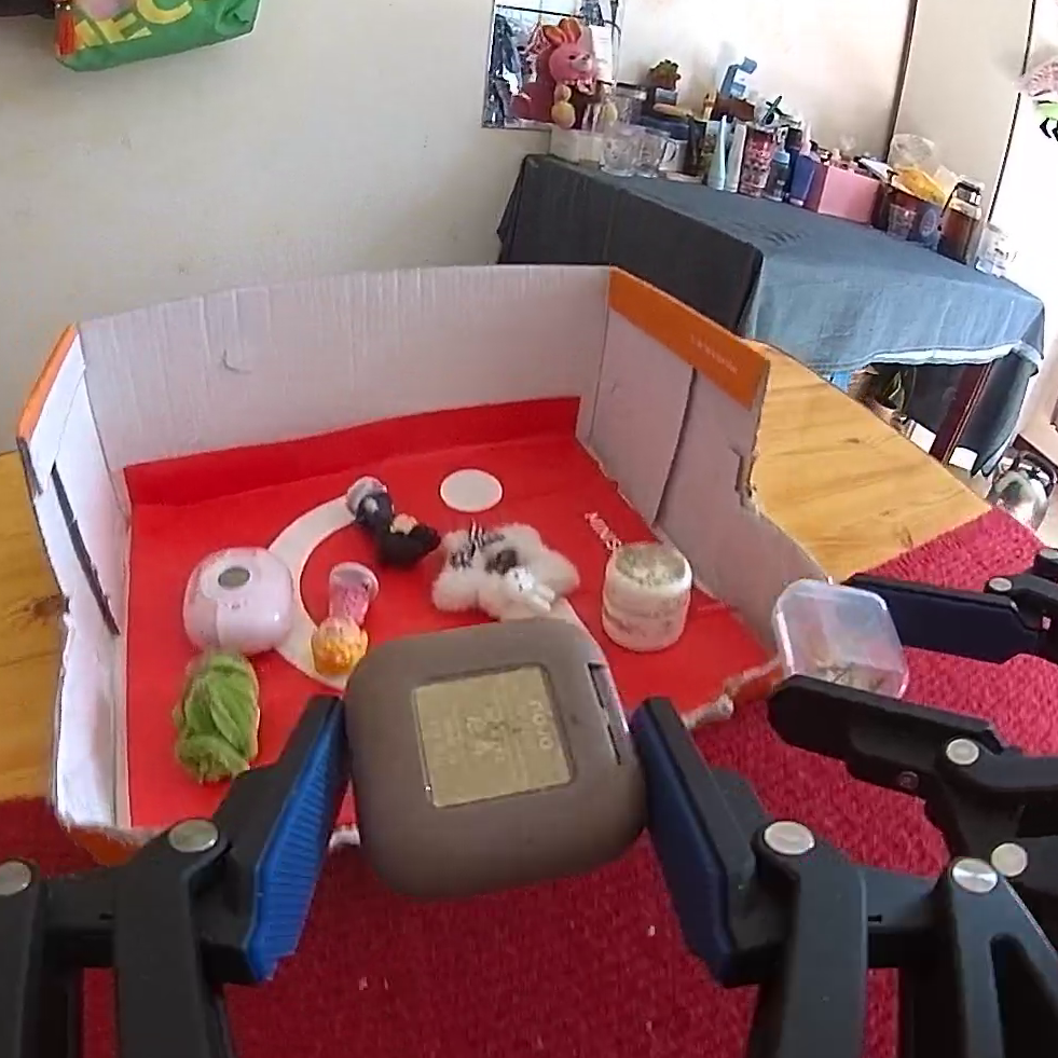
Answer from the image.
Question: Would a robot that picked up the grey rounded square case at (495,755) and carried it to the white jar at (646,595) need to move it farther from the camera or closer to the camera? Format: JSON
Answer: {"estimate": "farther"}

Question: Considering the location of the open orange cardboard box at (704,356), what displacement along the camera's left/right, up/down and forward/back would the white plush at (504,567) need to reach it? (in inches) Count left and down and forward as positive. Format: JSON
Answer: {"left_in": -3, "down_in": -4, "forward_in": 0}

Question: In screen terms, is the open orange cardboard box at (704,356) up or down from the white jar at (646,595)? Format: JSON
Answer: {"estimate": "up"}

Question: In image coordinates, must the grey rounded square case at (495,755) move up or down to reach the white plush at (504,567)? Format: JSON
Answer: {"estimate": "up"}

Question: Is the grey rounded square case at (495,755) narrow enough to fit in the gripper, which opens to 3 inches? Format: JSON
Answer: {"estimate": true}

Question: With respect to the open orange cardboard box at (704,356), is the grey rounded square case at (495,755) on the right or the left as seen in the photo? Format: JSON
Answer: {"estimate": "left"}

